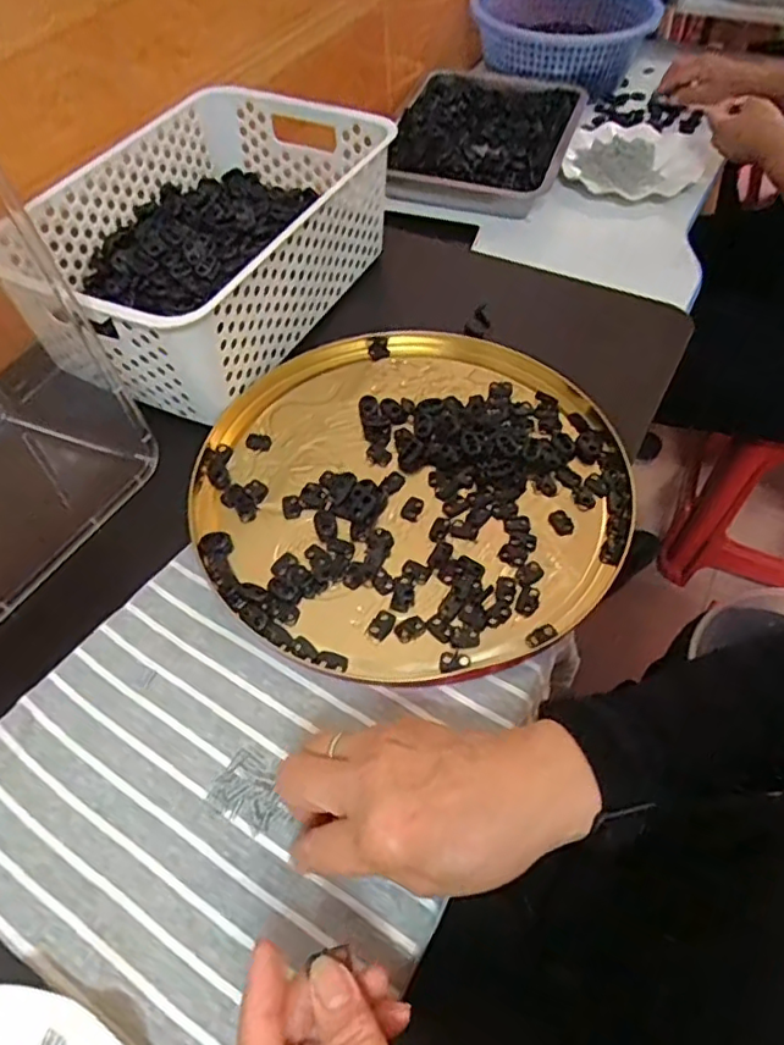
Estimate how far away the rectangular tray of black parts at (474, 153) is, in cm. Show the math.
Endpoints: (398, 123), (566, 151)
True size ≈ 23.3 cm
Size in pixels = √((566 - 398)² + (151 - 123)²) = 170 px
Focal length ≈ 690 px
Depth = focal length · true size / size in pixels = 690 · 23.3 / 170 = 94.6 cm
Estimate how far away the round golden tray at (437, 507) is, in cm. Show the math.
Endpoints: (186, 507), (634, 507)
True size ≈ 31.2 cm
Size in pixels = 634 - 186 = 448 px
Depth = focal length · true size / size in pixels = 690 · 31.2 / 448 = 48.1 cm
